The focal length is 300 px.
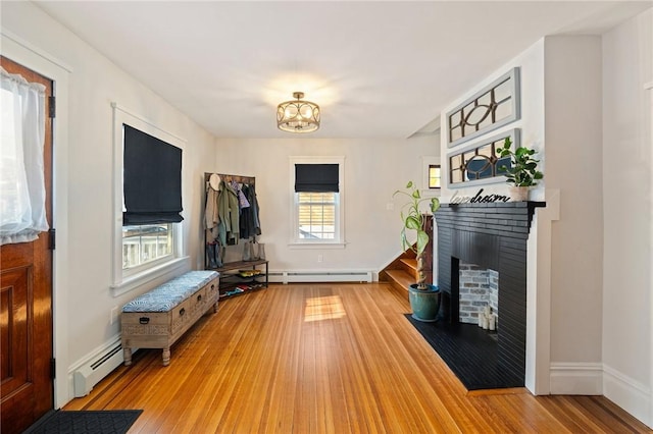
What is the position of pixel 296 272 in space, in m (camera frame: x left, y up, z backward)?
(0.51, -0.94, -5.08)

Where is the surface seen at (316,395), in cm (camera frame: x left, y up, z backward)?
(7, -121, -203)

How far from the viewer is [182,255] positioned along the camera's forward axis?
367 centimetres

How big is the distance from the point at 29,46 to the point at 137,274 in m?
1.83

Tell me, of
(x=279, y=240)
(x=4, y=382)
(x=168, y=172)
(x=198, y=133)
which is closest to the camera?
(x=4, y=382)

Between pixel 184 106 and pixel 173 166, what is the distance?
692mm

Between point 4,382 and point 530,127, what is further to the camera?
point 530,127

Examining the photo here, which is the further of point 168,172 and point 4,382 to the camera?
point 168,172

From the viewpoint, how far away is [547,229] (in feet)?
6.65

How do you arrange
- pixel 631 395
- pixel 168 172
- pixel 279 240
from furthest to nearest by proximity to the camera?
pixel 279 240 > pixel 168 172 > pixel 631 395

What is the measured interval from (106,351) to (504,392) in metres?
2.90

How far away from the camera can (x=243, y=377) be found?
225 cm

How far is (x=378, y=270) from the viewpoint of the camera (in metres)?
5.12

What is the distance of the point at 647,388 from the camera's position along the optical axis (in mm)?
1794

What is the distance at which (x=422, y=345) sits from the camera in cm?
276

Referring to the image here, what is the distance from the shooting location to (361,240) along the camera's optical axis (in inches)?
201

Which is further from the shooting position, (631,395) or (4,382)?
(631,395)

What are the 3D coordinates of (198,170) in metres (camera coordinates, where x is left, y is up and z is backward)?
(1.80, 0.65, -4.23)

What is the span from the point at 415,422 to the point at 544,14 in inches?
100

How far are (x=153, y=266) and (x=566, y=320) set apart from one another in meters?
3.57

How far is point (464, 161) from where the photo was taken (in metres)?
2.99

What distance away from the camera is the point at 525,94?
2.21m

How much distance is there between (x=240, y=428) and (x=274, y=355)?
34.5 inches
